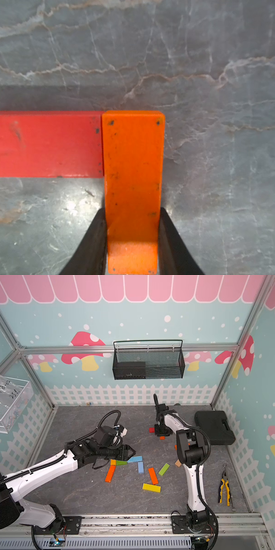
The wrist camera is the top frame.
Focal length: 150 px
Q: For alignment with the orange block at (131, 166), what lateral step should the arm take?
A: 0.001 m left
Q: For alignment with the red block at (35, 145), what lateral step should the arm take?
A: 0.047 m left
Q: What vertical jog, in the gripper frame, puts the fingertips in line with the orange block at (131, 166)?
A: 0.042 m up
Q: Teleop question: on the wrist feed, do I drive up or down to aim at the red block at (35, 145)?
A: up
